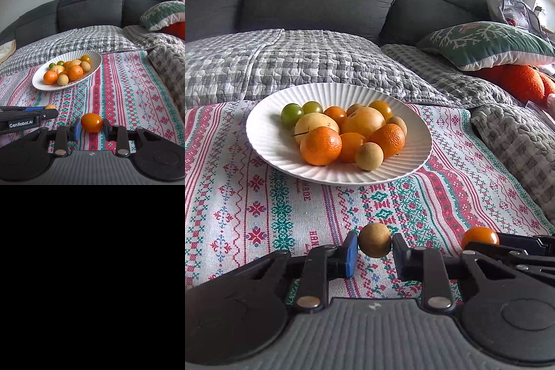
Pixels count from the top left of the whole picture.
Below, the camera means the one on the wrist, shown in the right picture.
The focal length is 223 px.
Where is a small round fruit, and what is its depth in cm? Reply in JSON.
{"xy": [374, 240], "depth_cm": 13.9}
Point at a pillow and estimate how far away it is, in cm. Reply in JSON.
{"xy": [488, 45], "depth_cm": 41.0}
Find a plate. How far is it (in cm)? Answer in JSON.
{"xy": [268, 149], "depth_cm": 18.8}
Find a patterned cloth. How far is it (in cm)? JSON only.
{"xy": [231, 209], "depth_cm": 16.8}
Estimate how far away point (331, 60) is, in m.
0.345
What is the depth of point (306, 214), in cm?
18.8
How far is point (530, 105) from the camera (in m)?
0.396
